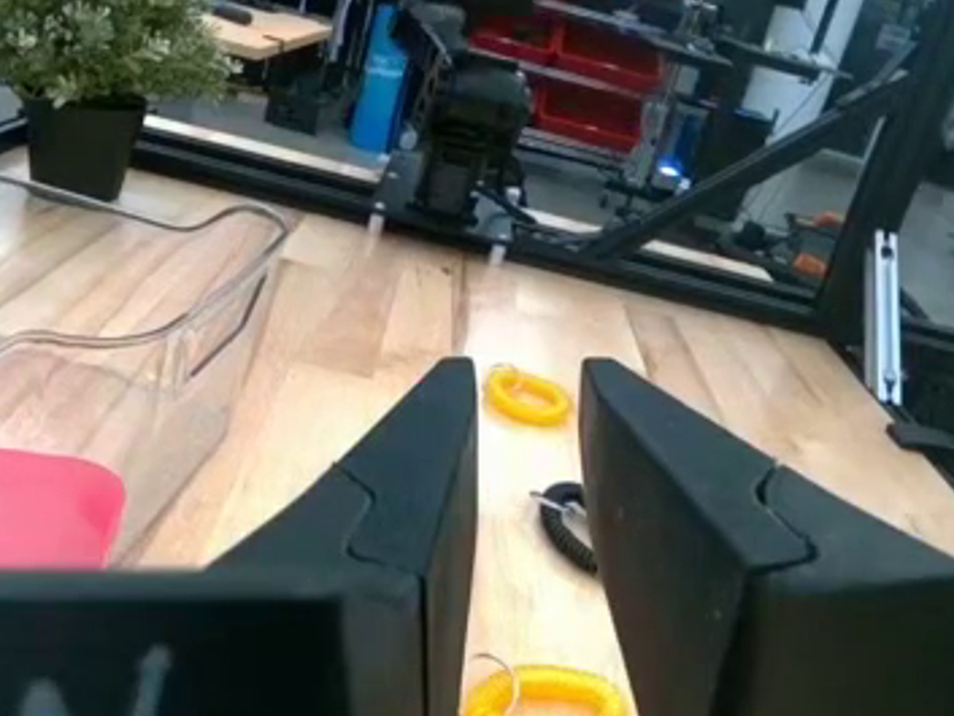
Q: Are my fingertips within 0.4 meters of the orange coiled spring keychain located at (549, 684)?
A: Yes
